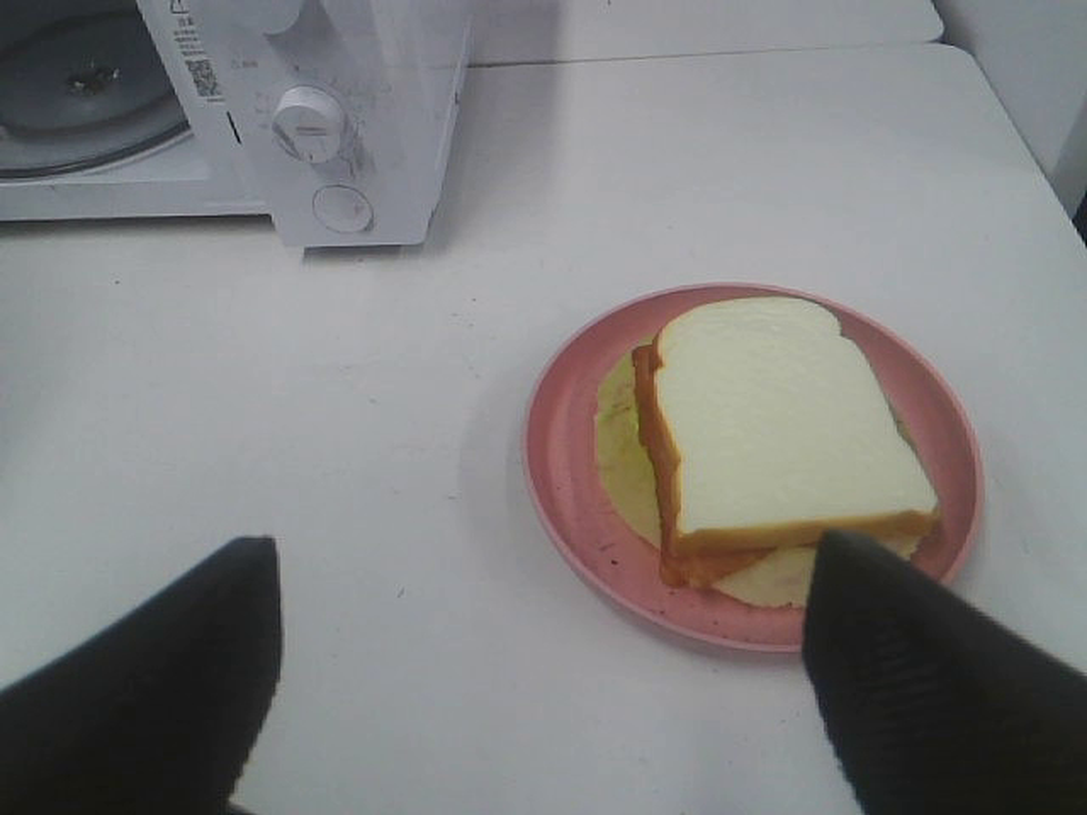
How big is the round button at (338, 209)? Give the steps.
Physical size ≈ 3.5 cm
Opposite edges: (313, 209), (371, 209)
Size in pixels = 371 - 313 = 58 px
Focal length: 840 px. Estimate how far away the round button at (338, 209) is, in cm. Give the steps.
Depth = focal length · physical size / size in pixels = 840 · 3.5 / 58 = 50.7 cm
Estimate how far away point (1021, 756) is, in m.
0.073
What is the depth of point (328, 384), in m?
0.481
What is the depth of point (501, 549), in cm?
40.3
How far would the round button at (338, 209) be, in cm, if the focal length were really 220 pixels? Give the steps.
Depth = focal length · physical size / size in pixels = 220 · 3.5 / 58 = 13.3 cm
